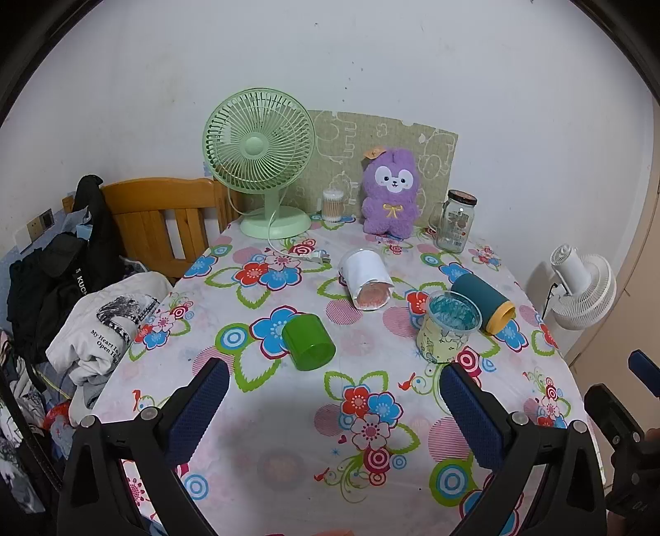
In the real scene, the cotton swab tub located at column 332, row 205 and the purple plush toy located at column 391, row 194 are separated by 0.16 metres, point to point.
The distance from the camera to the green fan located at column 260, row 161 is 0.41 metres.
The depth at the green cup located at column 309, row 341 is 0.27 metres.
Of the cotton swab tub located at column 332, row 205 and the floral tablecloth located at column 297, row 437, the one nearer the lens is the floral tablecloth.
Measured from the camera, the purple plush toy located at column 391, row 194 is 0.55 metres away.
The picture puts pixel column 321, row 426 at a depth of 0.24 metres.
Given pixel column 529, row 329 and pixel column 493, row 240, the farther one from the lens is pixel column 493, row 240.
